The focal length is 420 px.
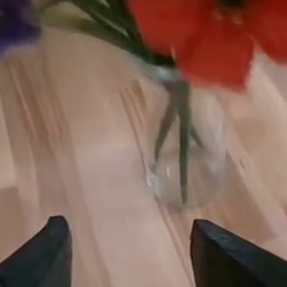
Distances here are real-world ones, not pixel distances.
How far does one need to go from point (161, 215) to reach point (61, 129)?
117mm

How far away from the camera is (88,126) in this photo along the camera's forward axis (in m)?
0.353

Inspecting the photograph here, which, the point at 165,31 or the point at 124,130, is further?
the point at 124,130

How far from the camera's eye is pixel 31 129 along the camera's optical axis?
1.180ft

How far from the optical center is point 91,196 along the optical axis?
1.049 feet

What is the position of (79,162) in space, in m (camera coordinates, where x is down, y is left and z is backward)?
(0.016, 0.053, -0.336)

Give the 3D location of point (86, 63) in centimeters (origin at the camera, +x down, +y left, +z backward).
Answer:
(-7.4, 5.4, -39.1)

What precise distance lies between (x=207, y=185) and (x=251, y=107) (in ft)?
0.253

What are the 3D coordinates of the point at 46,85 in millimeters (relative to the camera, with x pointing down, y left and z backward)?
(-54, 90, -383)

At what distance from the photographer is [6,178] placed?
1.105 ft

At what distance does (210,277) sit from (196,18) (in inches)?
2.12

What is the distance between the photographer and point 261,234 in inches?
11.40

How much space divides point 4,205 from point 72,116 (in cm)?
9.6

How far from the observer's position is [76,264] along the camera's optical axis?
0.293 metres

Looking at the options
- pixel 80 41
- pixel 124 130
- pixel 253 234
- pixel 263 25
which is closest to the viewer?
pixel 263 25

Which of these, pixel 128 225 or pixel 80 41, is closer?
pixel 128 225

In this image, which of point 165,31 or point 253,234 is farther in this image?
point 253,234

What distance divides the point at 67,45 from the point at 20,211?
0.572 ft

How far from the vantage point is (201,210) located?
11.95 inches

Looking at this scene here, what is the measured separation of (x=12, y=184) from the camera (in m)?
0.333

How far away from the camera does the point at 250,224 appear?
0.294 m

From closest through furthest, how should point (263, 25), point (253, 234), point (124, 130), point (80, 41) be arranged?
point (263, 25) → point (253, 234) → point (124, 130) → point (80, 41)
